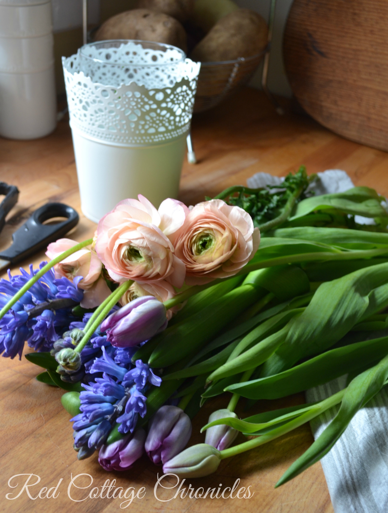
object length the brown potato at <143, 28> (centimetres) = 9.8
the pink ranunculus flower at <141, 241> width, estimated (centimetres) = 6.9
grip width for the white lace-patterned metal pot at <128, 120> (centimetres) = 11.3
range to the brown potato at <143, 28> (centimetres) = 86.4
